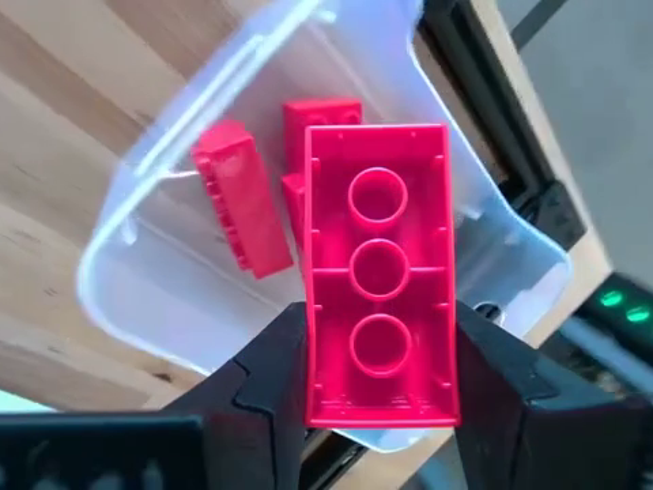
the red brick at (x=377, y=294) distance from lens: 0.097 metres
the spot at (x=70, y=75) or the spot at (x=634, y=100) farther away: the spot at (x=634, y=100)
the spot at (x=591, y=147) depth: 1.691 metres
